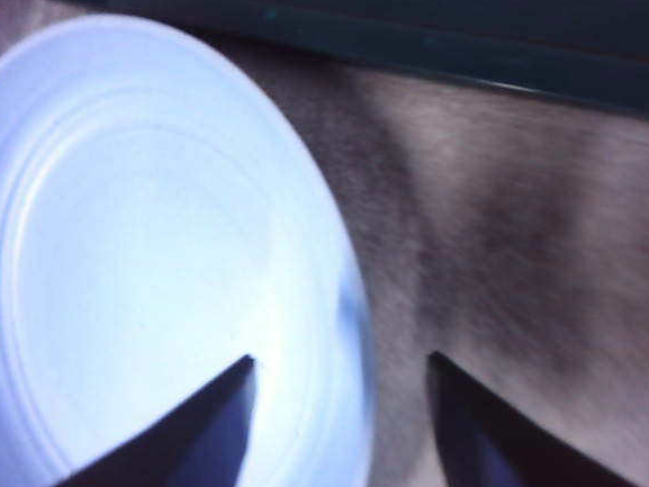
1. To aim at the plate at x=161, y=239, where should the TCP go, across and up or down, in cm? Use signs: + is right and up.
[-6.2, +1.2]
2. How much does the wrist need to advance for the fingertips to be even with the plate at x=161, y=239, in cm?
6.0
